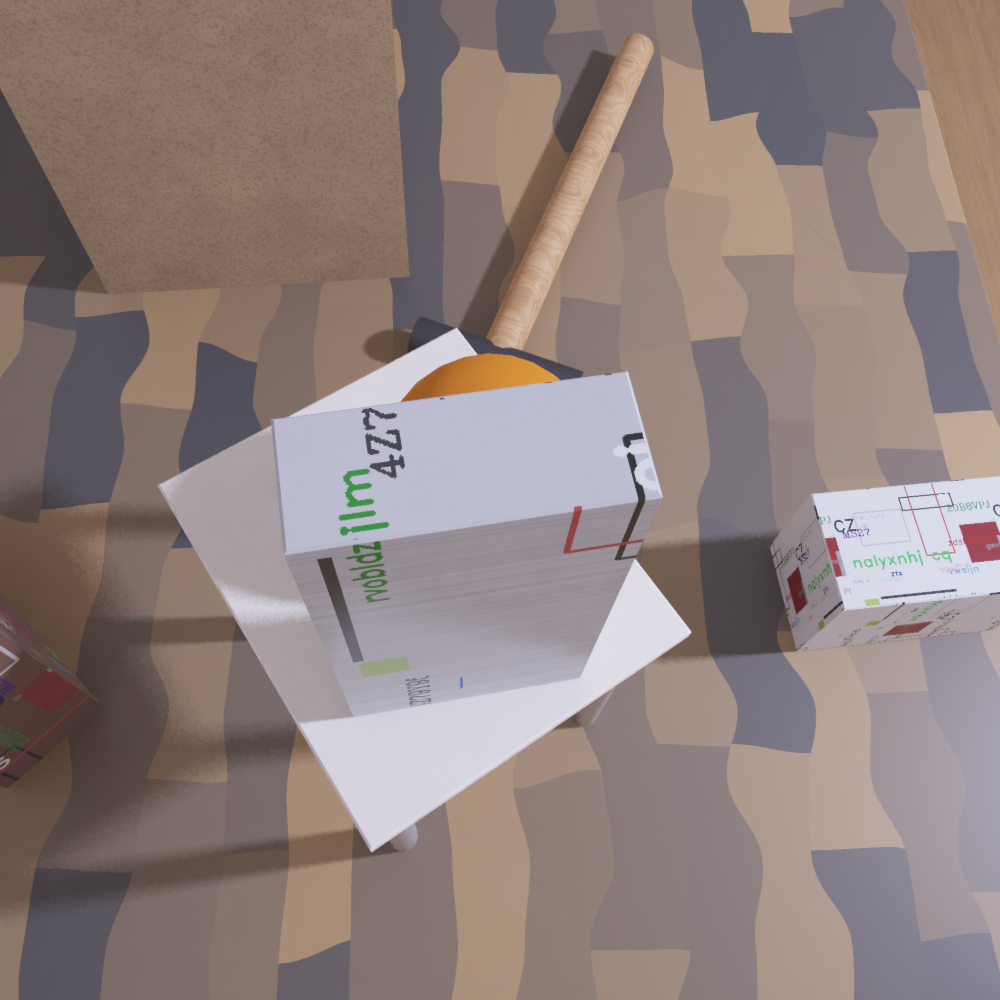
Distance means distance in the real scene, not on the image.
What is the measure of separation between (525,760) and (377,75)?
1.226 ft

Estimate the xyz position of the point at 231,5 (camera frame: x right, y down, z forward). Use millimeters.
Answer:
(-128, -236, 462)

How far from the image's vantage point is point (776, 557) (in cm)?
57.7

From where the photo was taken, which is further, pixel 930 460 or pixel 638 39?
pixel 638 39

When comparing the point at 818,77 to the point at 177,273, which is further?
the point at 818,77

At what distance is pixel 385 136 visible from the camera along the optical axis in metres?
0.546

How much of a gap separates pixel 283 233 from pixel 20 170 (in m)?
0.227

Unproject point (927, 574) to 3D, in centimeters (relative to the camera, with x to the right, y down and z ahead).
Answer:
(22.2, 3.9, 50.2)

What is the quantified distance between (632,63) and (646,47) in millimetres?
23

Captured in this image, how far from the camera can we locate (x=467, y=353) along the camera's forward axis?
1.414 feet

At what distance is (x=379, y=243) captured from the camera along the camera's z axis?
62.7 centimetres

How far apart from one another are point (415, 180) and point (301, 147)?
16.2 centimetres

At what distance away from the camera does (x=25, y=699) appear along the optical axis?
1.517 feet

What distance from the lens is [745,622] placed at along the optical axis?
56.6 centimetres

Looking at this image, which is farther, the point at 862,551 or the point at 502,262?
the point at 502,262

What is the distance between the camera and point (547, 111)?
2.400ft

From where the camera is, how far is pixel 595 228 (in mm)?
686
